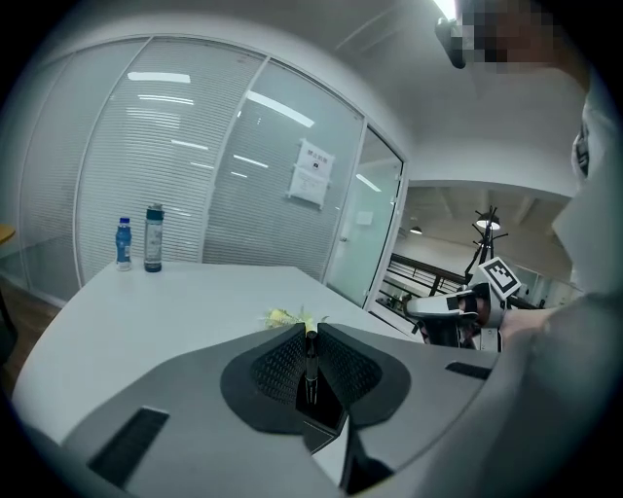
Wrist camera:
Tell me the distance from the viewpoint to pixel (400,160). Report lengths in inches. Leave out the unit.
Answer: 69.4
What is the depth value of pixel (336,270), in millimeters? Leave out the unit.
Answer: 2369
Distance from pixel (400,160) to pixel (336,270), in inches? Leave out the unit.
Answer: 78.3
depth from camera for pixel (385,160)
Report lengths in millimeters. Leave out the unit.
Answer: 1832
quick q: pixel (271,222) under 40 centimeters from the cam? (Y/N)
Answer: N
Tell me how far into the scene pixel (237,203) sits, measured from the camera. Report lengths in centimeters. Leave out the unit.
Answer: 91.8
